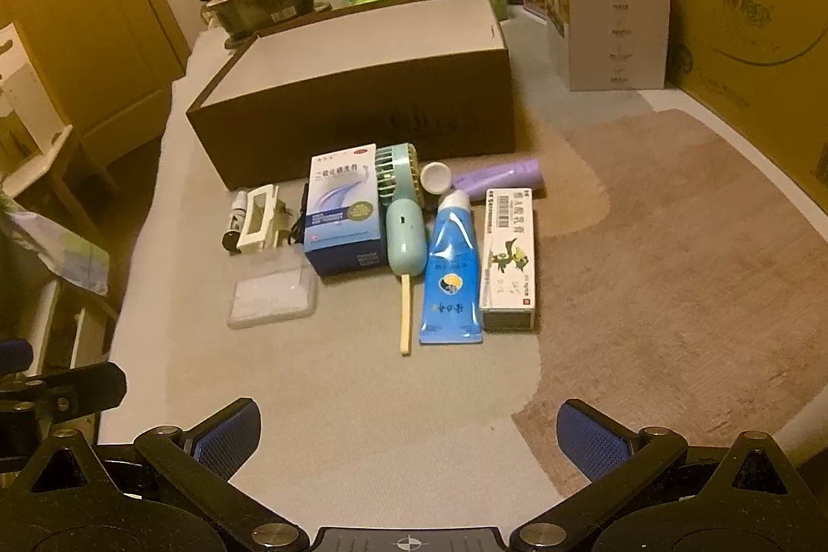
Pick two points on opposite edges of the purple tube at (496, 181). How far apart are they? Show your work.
Actual span ~ 7.6 cm
Endpoints: (458, 189), (540, 172)
Span in pixels = sqrt((540 - 458)**2 + (189 - 172)**2) = 84 px
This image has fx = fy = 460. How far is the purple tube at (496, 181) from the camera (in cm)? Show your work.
Distance = focal length * actual span / span in pixels = 460 * 7.6 / 84 = 41.6 cm
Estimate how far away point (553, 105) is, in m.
0.497
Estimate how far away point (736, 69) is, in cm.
36.6
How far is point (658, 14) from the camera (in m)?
0.406
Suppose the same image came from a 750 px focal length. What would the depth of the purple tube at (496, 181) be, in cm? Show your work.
Distance = focal length * actual span / span in pixels = 750 * 7.6 / 84 = 67.9 cm
